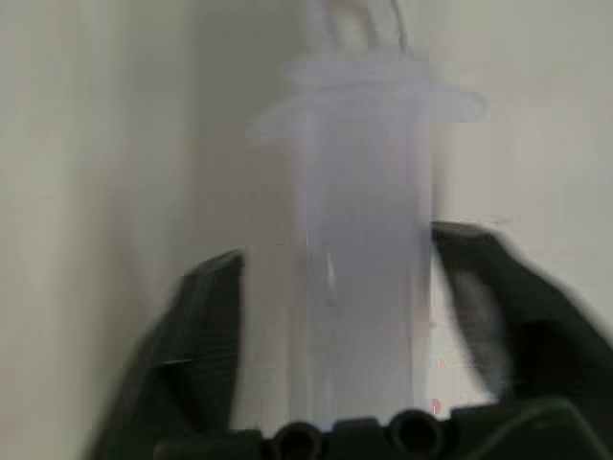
So which is further, pixel (x=385, y=60) or pixel (x=133, y=38)?
Pixel (x=133, y=38)
Which is farther away in this picture, pixel (x=271, y=16) or pixel (x=476, y=349)?
Pixel (x=271, y=16)
Compared with pixel (x=198, y=274), is pixel (x=242, y=250) closer to the camera?
No
Work out how far pixel (x=78, y=72) is from the camera's viewpoint. [millimetres] No need to be exact.
Approx. 117 mm
Distance, pixel (x=476, y=349) to pixel (x=133, y=38)? [millimetres] No need to be exact.
Approx. 128 mm
